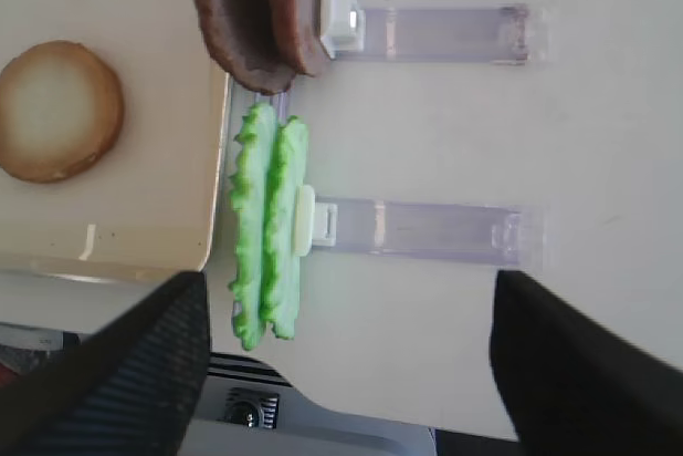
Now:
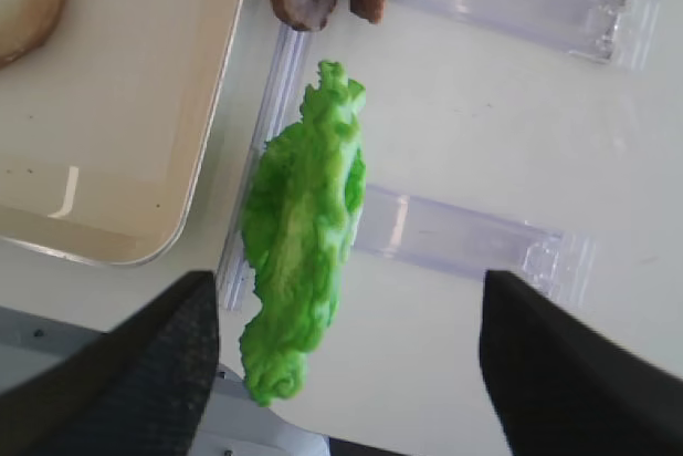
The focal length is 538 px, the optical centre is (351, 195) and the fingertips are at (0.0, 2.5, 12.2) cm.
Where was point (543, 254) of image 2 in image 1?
[507, 229]
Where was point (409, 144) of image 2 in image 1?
[375, 161]
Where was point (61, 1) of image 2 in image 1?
[119, 114]
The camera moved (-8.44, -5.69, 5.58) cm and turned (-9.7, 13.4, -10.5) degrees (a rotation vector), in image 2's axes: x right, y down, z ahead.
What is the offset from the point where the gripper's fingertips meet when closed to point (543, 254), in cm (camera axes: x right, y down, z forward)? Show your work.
In image 1: (507, 229)
Lens distortion: small
Without the rotation = (507, 229) rotated by (9.7, -13.4, 10.5) degrees = (377, 154)
Disparity in x = 377 - 543 = -166 px
Pixels from centre = 377 - 351 = 26 px
Depth = (focal length * move right - pixels from centre * move ahead) / disparity = (538 * (-8.44) - 26 * 5.58) / (-166) = (-4540.72 - 145.08) / (-166) = -4685.8 / (-166) = 28.2 cm
Right of the camera = (x - centre x) * depth / focal length = (543 - 351) * 28.2 / 538 = 10.1 cm
Down from the camera = (y - centre y) * depth / focal length = (254 - 195) * 28.2 / 538 = 3.1 cm
From the fingertips = (right, down, depth) - fingertips = (10.1, 3.1, 28.2) - (0.0, 2.5, 12.2) = (10.1, 0.6, 16.0) cm
Between the fingers? no
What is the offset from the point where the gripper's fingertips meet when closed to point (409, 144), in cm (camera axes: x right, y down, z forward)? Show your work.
In image 1: (375, 161)
Lens distortion: small
Without the rotation = (375, 161) rotated by (9.7, -13.4, 10.5) degrees = (262, 60)
Disparity in x = 262 - 409 = -147 px
Pixels from centre = 262 - 351 = -89 px
Depth = (focal length * move right - pixels from centre * move ahead) / disparity = (538 * (-8.44) - (-89) * 5.58) / (-147) = (-4540.72 - (-496.62)) / (-147) = -4044.1 / (-147) = 27.5 cm
Right of the camera = (x - centre x) * depth / focal length = (409 - 351) * 27.5 / 538 = 3.0 cm
Down from the camera = (y - centre y) * depth / focal length = (144 - 195) * 27.5 / 538 = -2.6 cm
From the fingertips = (right, down, depth) - fingertips = (3.0, -2.6, 27.5) - (0.0, 2.5, 12.2) = (3.0, -5.1, 15.3) cm
Between the fingers? no
